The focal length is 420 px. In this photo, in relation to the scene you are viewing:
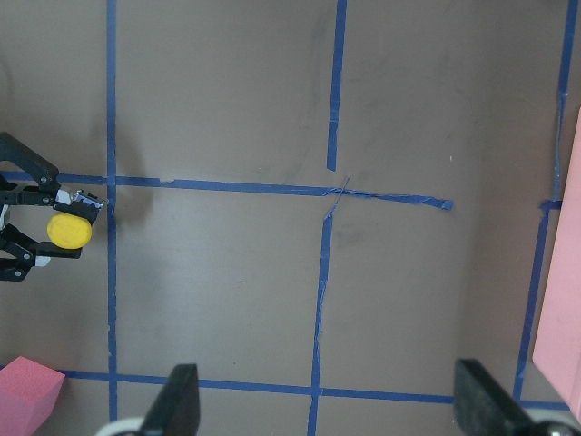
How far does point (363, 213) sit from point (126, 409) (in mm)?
369

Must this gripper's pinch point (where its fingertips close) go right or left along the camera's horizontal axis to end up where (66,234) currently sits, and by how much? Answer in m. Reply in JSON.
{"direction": "left", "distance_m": 0.222}

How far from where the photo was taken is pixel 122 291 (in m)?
0.488

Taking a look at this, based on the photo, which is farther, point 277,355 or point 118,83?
point 277,355

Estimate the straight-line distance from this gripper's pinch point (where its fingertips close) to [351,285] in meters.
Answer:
0.323

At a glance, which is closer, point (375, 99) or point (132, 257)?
point (375, 99)

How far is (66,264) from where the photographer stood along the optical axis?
0.486 metres

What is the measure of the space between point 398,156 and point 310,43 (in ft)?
0.497

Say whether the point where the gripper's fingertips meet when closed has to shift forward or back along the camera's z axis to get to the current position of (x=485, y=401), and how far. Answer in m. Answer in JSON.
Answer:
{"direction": "back", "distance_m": 0.039}

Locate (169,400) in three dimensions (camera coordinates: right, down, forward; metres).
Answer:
(-0.035, 0.051, 0.120)

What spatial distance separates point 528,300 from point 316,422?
28.4cm

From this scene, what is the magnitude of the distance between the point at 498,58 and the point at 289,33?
220mm

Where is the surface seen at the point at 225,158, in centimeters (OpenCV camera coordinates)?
(-7.2, -6.7, 46.2)

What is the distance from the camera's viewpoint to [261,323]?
488 mm

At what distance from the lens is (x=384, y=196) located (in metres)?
0.462

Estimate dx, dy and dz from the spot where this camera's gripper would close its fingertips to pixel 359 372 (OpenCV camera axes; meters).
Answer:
(0.066, 0.122, 0.332)

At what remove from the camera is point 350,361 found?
19.33 inches

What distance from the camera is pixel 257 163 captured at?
461 millimetres

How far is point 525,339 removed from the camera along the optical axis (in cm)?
48.1

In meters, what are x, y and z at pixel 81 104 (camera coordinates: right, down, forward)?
(-0.229, -0.125, 0.458)

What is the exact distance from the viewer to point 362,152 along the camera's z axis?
45.6 cm

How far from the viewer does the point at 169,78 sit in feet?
1.480

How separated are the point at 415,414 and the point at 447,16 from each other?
445mm

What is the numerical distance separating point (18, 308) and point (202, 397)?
24.2cm

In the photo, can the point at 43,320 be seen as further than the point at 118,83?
Yes
